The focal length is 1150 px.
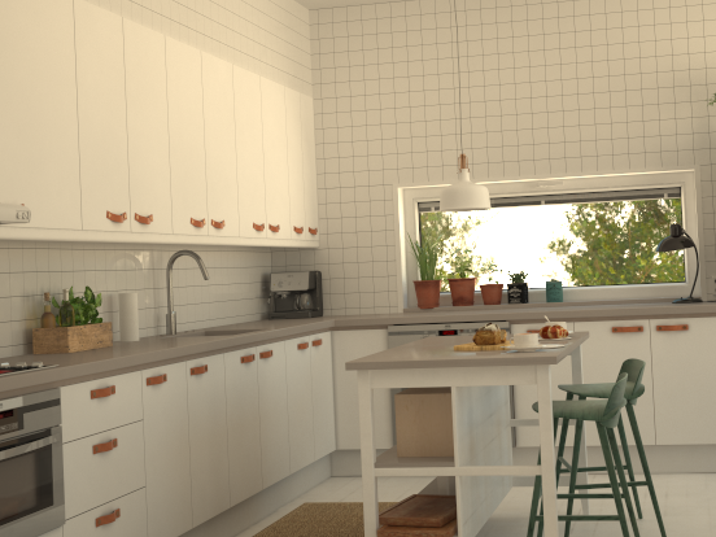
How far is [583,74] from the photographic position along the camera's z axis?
691cm

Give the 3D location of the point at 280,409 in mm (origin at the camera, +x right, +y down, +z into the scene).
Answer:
(-389, 715, 5928)

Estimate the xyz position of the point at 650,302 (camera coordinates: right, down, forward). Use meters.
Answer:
(1.76, 0.21, 6.81)

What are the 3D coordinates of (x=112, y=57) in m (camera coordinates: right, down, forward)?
(-1.01, -0.87, 4.84)

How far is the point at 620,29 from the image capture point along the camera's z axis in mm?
6849

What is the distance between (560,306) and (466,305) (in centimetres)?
59

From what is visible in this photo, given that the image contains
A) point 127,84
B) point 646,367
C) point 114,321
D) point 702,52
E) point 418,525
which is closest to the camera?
point 418,525

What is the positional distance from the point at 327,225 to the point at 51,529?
12.5 feet

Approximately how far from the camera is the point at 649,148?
6807mm

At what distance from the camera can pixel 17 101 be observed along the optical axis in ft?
13.6

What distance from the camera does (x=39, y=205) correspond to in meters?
4.27

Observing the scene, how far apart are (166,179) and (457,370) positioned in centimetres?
178

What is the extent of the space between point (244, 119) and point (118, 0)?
1.40m

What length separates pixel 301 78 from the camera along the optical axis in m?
7.20

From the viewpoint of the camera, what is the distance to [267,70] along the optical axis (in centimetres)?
663

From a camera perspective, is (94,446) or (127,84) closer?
(94,446)

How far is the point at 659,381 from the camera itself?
6.26m

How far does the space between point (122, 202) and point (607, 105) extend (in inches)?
129

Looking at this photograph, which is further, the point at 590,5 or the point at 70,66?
the point at 590,5

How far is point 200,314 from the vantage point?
21.0 feet

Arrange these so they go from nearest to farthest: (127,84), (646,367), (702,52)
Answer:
(127,84) → (646,367) → (702,52)

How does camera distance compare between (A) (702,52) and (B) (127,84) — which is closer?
(B) (127,84)

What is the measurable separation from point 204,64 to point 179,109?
1.33ft
